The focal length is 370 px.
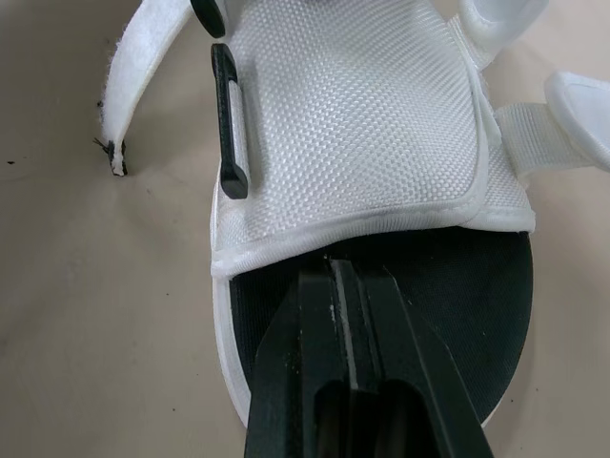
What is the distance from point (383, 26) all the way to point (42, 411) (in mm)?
139

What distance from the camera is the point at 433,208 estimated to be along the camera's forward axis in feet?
0.31

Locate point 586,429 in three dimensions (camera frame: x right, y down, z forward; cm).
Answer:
(8.9, 6.3, 11.5)

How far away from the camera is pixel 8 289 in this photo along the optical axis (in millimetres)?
102

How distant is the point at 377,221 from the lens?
8.7 cm

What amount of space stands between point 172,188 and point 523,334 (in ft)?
0.41

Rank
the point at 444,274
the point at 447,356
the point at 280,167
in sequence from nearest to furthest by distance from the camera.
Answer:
the point at 447,356 < the point at 280,167 < the point at 444,274

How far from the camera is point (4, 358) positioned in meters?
0.10

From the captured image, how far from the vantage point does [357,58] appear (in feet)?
0.33

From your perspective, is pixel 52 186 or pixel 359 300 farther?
pixel 52 186

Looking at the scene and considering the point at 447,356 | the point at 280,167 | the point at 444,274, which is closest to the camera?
the point at 447,356

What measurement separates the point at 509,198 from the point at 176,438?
0.12 metres

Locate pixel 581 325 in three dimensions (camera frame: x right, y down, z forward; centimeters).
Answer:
(10.2, 3.5, 13.3)

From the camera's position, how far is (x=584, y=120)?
0.10m

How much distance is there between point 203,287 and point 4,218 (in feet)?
0.21

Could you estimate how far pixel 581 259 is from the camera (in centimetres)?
15.2

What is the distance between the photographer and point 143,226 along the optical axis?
0.389 ft

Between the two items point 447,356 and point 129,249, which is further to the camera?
point 129,249

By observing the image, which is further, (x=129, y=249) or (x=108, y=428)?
(x=129, y=249)

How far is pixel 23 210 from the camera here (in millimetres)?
113

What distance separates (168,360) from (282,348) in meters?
0.05

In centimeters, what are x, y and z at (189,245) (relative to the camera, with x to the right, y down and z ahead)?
(-3.7, 0.5, 11.8)

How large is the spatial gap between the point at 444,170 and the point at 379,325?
0.05 m
